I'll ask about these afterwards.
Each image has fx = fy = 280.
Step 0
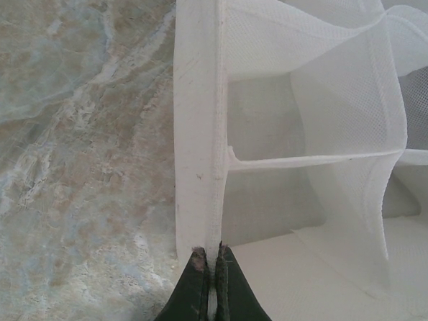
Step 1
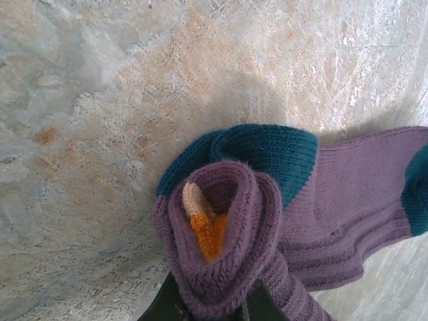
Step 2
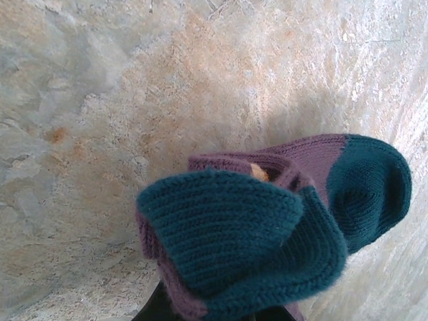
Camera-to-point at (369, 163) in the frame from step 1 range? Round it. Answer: Approx. 15 cm.
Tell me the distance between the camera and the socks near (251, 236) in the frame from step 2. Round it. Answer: Approx. 7 cm.
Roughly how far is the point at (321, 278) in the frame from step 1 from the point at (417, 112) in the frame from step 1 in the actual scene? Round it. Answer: Approx. 13 cm.
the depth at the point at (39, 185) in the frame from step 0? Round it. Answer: Approx. 16 cm.
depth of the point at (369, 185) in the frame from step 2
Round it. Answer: Approx. 13 cm.
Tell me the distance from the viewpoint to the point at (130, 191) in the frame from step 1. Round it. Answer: Approx. 9 cm.
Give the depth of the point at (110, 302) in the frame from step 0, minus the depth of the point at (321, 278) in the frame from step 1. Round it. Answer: 4 cm.
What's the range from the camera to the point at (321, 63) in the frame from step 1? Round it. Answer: Approx. 12 cm.
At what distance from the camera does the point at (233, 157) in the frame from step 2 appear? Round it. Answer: Approx. 11 cm.
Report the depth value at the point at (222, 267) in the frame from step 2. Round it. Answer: Approx. 7 cm.
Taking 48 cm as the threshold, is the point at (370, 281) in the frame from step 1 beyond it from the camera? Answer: No.
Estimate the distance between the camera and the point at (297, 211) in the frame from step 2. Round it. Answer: Approx. 7 cm.
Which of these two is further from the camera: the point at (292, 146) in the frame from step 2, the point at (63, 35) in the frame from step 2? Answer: The point at (292, 146) in the frame from step 2.
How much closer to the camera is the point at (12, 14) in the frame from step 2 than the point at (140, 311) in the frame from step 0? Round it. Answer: 11 cm.
